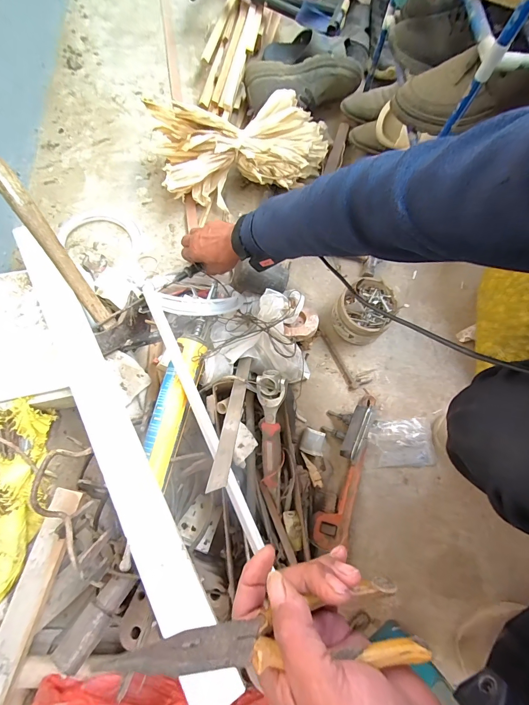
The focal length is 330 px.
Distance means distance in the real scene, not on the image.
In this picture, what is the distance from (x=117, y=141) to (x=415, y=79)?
655 millimetres

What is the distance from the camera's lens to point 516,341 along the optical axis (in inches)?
21.87

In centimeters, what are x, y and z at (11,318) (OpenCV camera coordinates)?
(-42.7, -5.7, 55.2)

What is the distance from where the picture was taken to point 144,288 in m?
0.58

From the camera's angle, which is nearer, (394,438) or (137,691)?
(137,691)

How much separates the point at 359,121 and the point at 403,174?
662 mm

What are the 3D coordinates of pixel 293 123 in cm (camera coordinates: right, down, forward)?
(5.9, -45.9, 65.7)

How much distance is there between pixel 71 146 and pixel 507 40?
852mm

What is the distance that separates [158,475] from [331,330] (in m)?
0.41

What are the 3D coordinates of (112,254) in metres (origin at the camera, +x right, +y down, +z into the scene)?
(-0.322, -0.208, 0.692)

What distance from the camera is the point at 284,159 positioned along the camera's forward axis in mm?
676

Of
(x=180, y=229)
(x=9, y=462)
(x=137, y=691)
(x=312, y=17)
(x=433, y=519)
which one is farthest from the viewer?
(x=312, y=17)

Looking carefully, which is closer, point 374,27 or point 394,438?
point 394,438

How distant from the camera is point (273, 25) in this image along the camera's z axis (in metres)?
0.89

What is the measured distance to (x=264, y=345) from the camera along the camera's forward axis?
0.56 meters

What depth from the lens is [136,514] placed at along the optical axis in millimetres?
401

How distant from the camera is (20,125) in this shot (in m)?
0.74

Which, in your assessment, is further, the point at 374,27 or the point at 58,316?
the point at 374,27

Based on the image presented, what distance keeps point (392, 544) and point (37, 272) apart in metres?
0.76

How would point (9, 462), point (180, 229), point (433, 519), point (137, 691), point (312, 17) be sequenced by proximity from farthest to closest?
point (312, 17) > point (180, 229) > point (433, 519) > point (9, 462) > point (137, 691)

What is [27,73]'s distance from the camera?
0.75 m

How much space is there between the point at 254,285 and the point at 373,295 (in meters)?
0.22

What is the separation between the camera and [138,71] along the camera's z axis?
853mm
